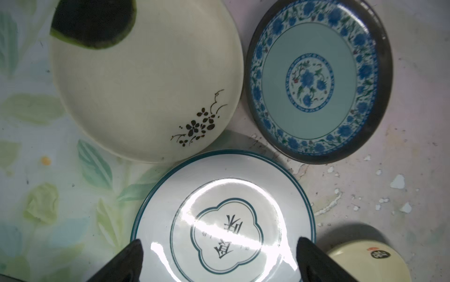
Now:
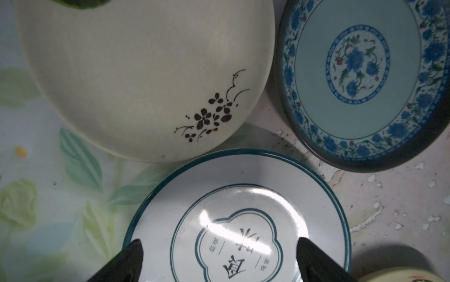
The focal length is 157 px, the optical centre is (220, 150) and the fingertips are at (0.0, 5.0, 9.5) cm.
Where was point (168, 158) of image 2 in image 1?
[167, 160]
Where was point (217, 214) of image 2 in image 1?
[207, 204]
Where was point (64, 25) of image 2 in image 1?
[84, 62]
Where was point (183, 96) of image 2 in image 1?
[176, 111]
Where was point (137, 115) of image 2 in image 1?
[141, 127]
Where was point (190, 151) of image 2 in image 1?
[183, 154]
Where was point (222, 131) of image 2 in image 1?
[207, 137]
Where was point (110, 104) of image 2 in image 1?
[119, 120]
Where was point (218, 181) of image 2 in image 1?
[207, 176]
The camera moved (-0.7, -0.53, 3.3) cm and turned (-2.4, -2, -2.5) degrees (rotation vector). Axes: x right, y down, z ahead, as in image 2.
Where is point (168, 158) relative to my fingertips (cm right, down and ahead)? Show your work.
Match in image 1: (167, 160)
Lens distortion: small
With the camera's turn undone = (167, 160) rotated by (2.4, 2, 2.5) degrees = (173, 151)
Disparity in y = 151 - 158 = -7 px, too small to triangulate
Depth by eye ≈ 11.1 cm
Right of the camera = (x - centre x) * depth / focal length = (168 - 220) * 11.1 / 157 = -3.7 cm
Down from the camera = (y - centre y) * depth / focal length = (158 - 150) * 11.1 / 157 = 0.6 cm
Offset = (right, down, depth) - fingertips = (-3.7, 0.6, 11.1) - (0.0, 5.0, 9.5) = (-3.7, -4.4, 1.6) cm
If I closed now, would that point be between the fingertips? no
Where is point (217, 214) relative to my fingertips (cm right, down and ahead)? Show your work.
Match in image 1: (207, 204)
Lens distortion: small
With the camera's turn undone = (207, 204) rotated by (2.4, 2, 2.5) degrees = (210, 196)
Disparity in y = 196 - 214 = -18 px
Pixels from centre = 196 - 150 = 46 px
Depth = (focal length * move down - pixels from centre * move ahead) / disparity = (157 * (-0.53) - 46 * 3.3) / (-18) = (-83.21 - 151.8) / (-18) = -235.01 / (-18) = 13.1 cm
Right of the camera ≈ -0.2 cm
Down from the camera ≈ 4.9 cm
Offset = (right, down, depth) - fingertips = (-0.2, 4.9, 13.1) - (0.0, 5.0, 9.5) = (-0.2, -0.1, 3.6) cm
If I closed now, would that point be between the fingertips? no
